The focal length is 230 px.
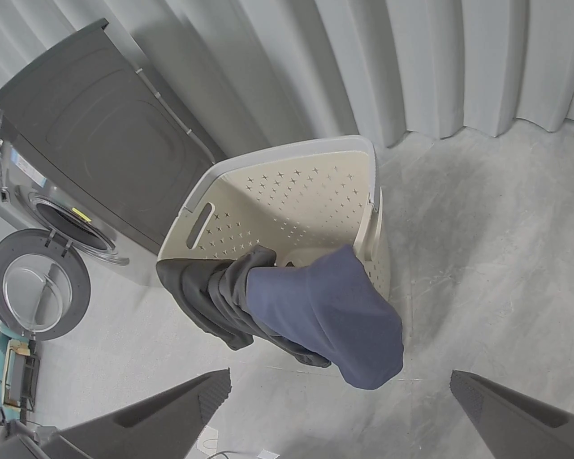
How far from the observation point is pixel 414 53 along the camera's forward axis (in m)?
0.536

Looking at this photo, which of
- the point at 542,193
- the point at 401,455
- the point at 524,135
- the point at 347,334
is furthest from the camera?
the point at 524,135

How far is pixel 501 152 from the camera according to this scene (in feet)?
1.864

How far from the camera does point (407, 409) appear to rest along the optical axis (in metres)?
0.352

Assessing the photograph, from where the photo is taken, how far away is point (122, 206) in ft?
1.804

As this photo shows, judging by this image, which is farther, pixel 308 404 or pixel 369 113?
pixel 369 113

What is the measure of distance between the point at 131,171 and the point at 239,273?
500 mm

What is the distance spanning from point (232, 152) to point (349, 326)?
3.018 feet

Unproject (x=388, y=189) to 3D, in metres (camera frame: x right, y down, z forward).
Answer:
(0.324, -0.136, 0.710)

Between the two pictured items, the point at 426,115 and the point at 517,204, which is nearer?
the point at 517,204

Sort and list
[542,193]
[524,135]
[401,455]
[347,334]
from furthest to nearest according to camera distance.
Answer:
1. [524,135]
2. [542,193]
3. [401,455]
4. [347,334]

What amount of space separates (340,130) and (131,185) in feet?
2.269

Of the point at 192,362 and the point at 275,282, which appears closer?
the point at 275,282

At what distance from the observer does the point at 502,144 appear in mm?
581

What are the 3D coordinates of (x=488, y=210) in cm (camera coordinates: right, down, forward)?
(55.1, -7.0, 49.9)

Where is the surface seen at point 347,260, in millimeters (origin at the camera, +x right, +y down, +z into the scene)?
(57, 29, 213)

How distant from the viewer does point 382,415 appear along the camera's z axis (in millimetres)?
368

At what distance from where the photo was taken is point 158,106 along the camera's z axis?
25.86 inches

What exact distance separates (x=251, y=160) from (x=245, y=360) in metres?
0.528

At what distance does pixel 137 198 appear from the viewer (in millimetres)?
590

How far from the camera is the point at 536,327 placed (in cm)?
29.0

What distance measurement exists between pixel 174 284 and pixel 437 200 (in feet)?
2.257

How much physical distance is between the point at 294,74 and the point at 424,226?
0.634m
